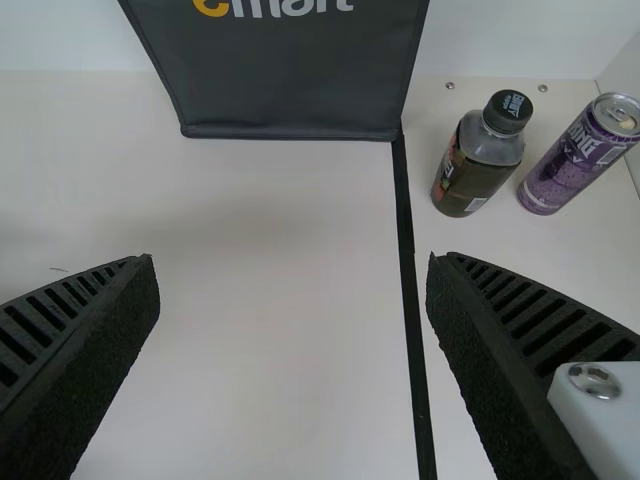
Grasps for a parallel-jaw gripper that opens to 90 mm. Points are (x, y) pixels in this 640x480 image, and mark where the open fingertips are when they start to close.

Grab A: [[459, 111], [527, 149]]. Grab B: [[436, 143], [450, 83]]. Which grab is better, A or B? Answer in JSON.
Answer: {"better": "A", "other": "misses"}

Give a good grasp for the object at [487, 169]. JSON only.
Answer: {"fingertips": [[454, 109], [533, 150]]}

